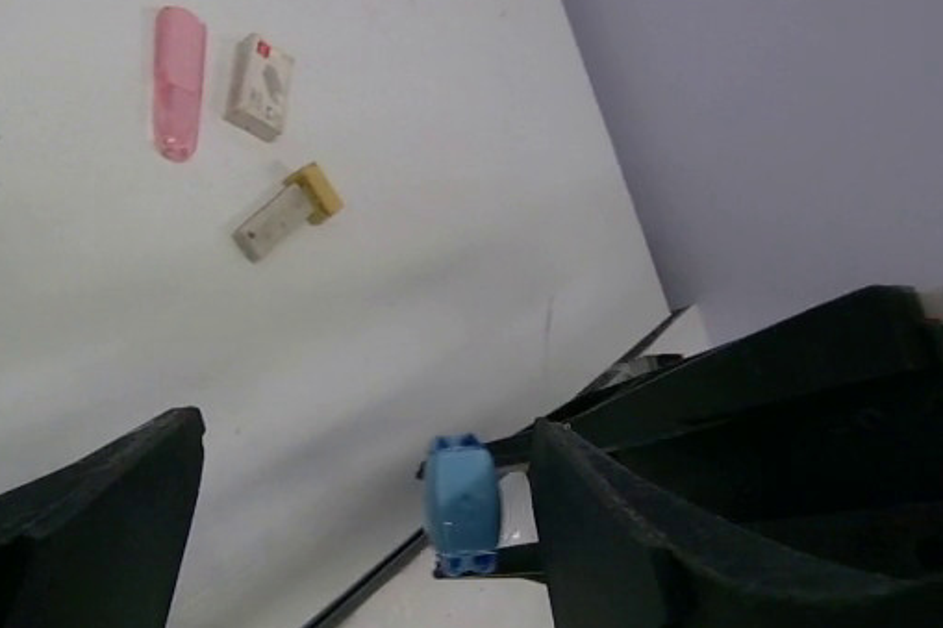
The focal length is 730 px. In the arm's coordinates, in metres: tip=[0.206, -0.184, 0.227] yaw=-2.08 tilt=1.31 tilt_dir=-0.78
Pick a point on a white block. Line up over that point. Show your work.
White block: at (258, 86)
Where the gripper would land: (12, 504)
Gap right in the picture ≈ 0.088 m
Gap up in the picture ≈ 0.240 m
Picture right, in the arm's axes = (cos(yaw), sin(yaw)) = (cos(-2.08), sin(-2.08)) = (-0.487, -0.873)
Picture up, in the arm's axes = (-sin(yaw), cos(yaw)) = (0.873, -0.487)
Move = gap right × picture right + gap up × picture up = 0.088 × (-0.487, -0.873) + 0.240 × (0.873, -0.487) = (0.167, -0.194) m
Target = tip + move = (0.206, -0.184) + (0.167, -0.194) = (0.373, -0.378) m
Distance to move = √(0.167² + (-0.194)²) = 0.256 m
Lined up to begin with (within 0.02 m)? 0.256 ≥ 0.02, so no
